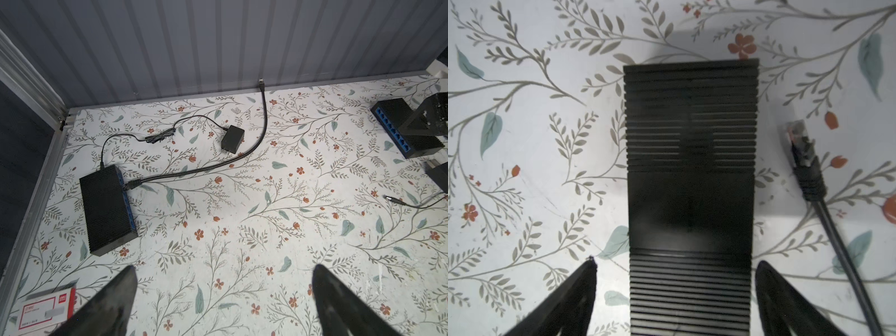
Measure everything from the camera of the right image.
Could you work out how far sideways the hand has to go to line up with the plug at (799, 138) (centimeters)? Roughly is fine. 7 centimeters right.
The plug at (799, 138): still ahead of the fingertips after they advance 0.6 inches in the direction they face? Yes.
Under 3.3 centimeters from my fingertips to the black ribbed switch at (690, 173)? No.
